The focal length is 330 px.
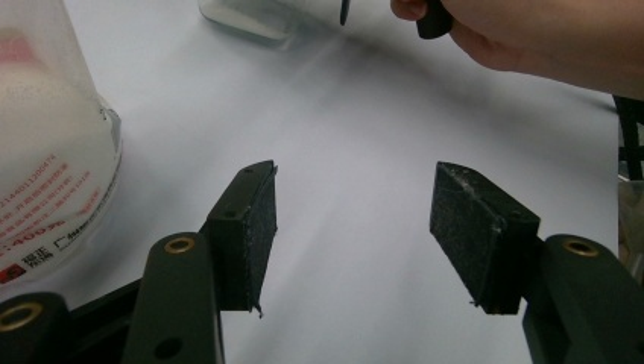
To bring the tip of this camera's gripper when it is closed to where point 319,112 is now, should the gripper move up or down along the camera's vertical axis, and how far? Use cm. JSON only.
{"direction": "up", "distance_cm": 5.0}

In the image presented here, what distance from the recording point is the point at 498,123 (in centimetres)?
26.2

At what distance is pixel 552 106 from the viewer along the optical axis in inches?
11.20

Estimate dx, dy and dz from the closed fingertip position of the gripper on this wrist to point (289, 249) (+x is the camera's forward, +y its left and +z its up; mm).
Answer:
(66, 27, -34)

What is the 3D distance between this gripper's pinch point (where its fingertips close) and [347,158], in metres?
0.10

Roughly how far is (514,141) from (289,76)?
180 mm

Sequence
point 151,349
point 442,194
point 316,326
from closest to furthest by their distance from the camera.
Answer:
point 151,349 → point 442,194 → point 316,326

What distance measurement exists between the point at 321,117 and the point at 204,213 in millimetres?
100

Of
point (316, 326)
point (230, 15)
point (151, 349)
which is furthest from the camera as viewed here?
point (230, 15)

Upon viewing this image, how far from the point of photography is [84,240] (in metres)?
0.15

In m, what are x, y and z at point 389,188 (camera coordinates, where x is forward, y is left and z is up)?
(0.210, -0.043, -0.004)

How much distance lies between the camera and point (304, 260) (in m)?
0.18

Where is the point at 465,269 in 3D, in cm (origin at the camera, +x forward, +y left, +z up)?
(8.6, -3.8, -2.3)

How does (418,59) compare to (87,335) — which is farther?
(418,59)

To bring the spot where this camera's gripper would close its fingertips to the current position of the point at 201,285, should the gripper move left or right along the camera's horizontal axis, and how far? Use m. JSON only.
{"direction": "left", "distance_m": 0.032}

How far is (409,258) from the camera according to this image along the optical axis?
0.19 metres

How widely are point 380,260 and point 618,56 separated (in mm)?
188

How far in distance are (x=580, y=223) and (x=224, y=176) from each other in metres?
0.24

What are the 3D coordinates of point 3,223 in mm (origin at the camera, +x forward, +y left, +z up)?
(102, 99, -13)

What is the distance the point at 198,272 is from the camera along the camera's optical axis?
6.3cm

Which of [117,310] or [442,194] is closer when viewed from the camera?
[117,310]

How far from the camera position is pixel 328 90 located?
0.788ft

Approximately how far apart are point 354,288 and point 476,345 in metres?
0.07

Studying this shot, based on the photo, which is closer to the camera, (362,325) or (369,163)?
(362,325)

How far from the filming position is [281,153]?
0.21m

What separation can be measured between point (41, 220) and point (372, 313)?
14.7 cm

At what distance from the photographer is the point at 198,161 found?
0.628ft
